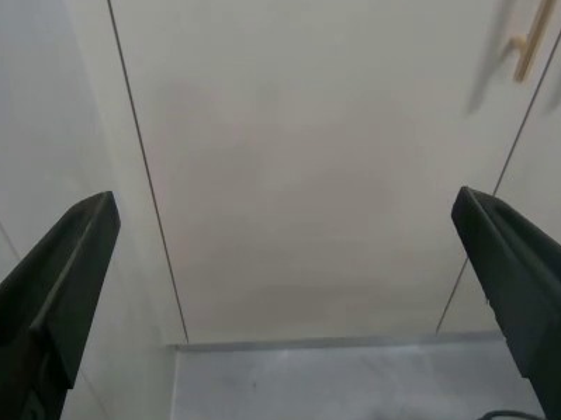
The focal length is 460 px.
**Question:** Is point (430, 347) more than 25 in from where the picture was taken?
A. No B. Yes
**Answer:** B

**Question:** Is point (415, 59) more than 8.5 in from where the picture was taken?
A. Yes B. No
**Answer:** A

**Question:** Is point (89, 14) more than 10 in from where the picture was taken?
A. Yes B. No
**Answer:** A

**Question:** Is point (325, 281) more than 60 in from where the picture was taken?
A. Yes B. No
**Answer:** B

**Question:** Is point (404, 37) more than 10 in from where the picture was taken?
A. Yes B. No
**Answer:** A

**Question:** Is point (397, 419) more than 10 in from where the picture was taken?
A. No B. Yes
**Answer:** B

